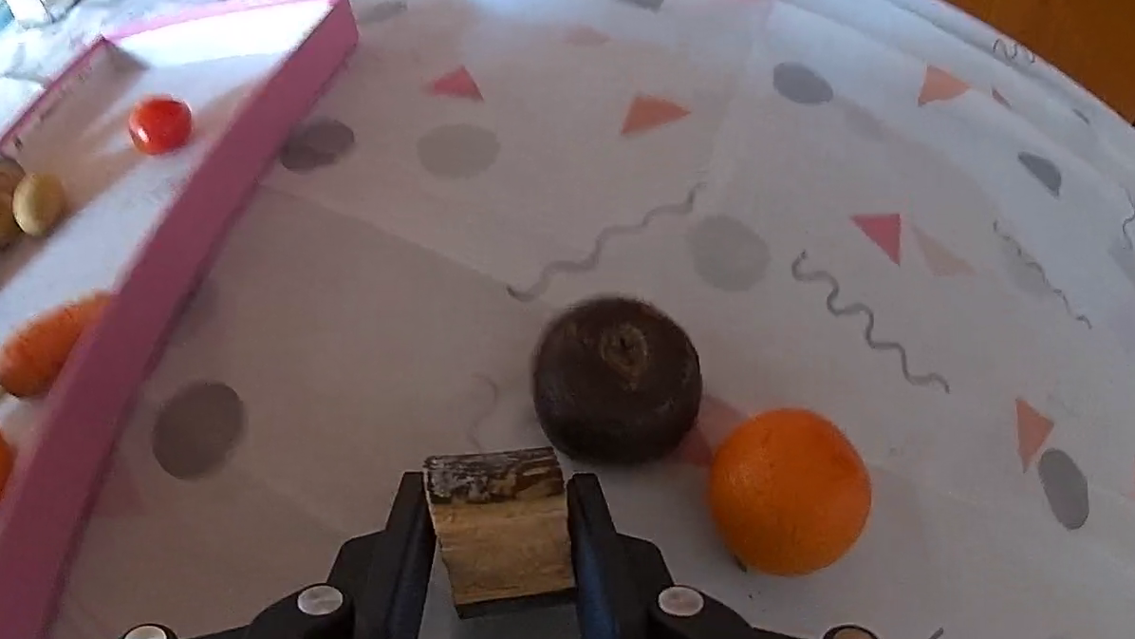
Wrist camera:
**Would a 2cm slot accommodate the dark round fruit seen at (618, 380) widthwise?
A) Yes B) No**
B

**Which is the closer of the two, the loose orange seen at (789, 489) or the dark round fruit seen at (618, 380)?
A) the dark round fruit B) the loose orange**
B

**Depth reading at the pink tray seen at (198, 242)?
A) 5.4cm B) 17.6cm C) 3.0cm D) 9.7cm**
B

